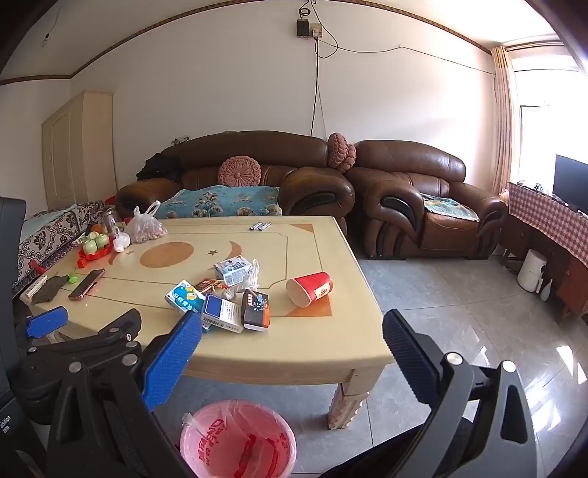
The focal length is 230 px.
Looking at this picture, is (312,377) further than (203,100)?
No

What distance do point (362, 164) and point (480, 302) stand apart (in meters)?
1.518

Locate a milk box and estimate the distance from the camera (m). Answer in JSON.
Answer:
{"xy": [233, 269], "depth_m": 0.547}

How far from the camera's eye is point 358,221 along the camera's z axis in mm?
1601

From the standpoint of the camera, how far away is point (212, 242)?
792 millimetres

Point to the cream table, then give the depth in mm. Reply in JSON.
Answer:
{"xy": [315, 346], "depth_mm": 389}

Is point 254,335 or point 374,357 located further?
point 254,335

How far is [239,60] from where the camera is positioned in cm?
166.9

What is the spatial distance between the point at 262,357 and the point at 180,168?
6.680 ft

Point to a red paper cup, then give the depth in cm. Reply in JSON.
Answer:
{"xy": [311, 289], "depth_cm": 46.4}

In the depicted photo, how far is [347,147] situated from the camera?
1828 millimetres

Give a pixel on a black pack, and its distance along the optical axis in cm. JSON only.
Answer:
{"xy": [257, 307], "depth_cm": 43.5}

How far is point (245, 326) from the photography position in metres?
0.399

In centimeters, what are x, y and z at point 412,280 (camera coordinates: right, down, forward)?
(81.5, 21.7, 135.9)

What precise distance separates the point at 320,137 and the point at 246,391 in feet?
7.044

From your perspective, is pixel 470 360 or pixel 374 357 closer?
pixel 374 357

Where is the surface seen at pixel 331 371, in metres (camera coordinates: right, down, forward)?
(0.078, 0.237, 0.386)

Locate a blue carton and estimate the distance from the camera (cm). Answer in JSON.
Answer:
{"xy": [184, 300], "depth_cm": 41.0}

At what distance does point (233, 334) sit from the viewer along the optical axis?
1.343ft

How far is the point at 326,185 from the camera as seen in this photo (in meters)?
1.357

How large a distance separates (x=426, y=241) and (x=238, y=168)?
62.47 inches

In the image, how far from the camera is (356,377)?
0.397 meters

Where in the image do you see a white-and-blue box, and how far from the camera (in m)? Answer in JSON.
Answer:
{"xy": [221, 312], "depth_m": 0.407}
